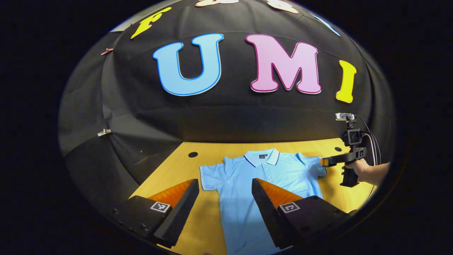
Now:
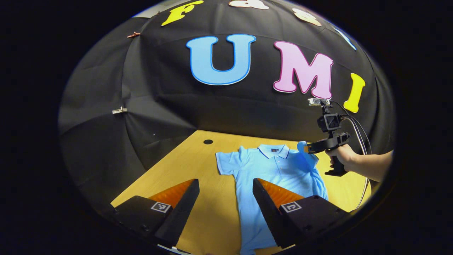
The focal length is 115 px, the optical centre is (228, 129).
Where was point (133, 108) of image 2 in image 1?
[116, 128]
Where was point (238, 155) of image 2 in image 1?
[222, 167]
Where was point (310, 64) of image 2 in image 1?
[291, 56]
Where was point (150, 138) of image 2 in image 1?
[138, 155]
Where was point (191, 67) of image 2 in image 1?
[161, 79]
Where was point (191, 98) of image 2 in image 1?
[167, 111]
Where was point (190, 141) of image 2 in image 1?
[176, 155]
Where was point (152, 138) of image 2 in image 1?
[140, 155]
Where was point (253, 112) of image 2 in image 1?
[233, 118]
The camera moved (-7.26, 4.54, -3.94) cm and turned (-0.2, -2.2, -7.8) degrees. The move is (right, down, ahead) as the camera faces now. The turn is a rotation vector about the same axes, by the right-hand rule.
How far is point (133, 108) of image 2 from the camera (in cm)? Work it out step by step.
In image 1: (116, 128)
Lens distortion: too large to triangulate
Depth by eye ≈ 49.7 cm
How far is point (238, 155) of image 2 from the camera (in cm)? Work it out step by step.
In image 1: (222, 167)
Lens distortion: too large to triangulate
Depth by eye ≈ 52.2 cm
